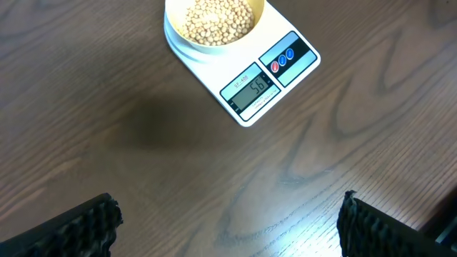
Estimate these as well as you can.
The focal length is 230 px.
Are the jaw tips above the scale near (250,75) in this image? No.
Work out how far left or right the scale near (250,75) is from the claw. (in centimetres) I need to move sideways to line up with the scale near (250,75), and the move is 2.8 cm to the right.
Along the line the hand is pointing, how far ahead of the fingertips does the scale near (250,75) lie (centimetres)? Measured along the approach axis, the fingertips are short of the scale near (250,75) by 24.9 cm.
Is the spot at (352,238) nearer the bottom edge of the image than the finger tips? Yes.
